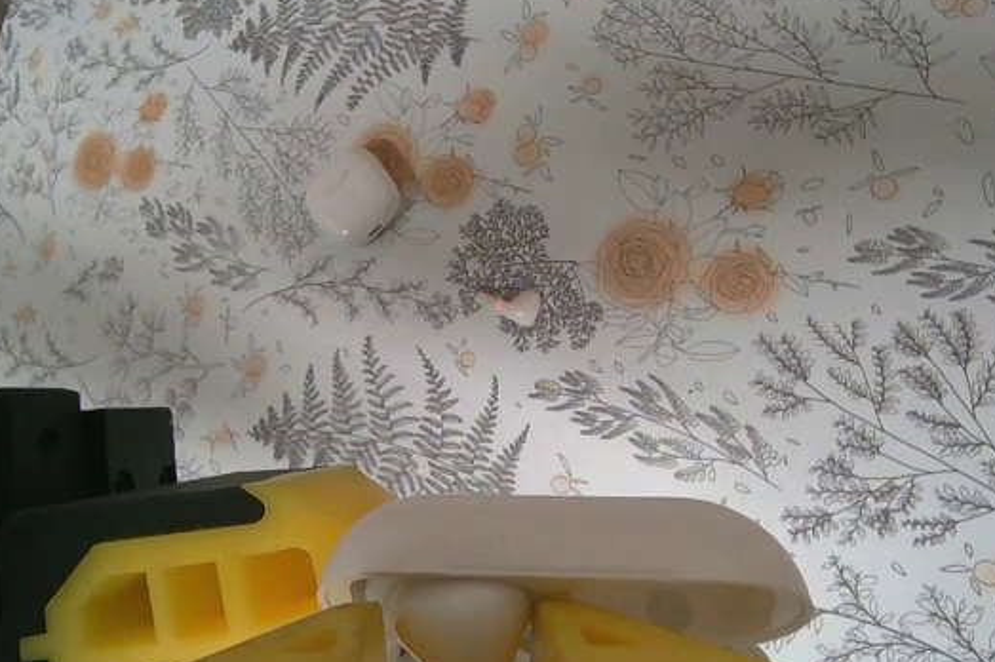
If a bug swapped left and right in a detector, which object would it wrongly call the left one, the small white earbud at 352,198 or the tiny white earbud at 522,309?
the tiny white earbud
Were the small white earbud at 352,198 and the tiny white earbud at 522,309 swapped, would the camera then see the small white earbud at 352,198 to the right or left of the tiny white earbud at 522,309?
right
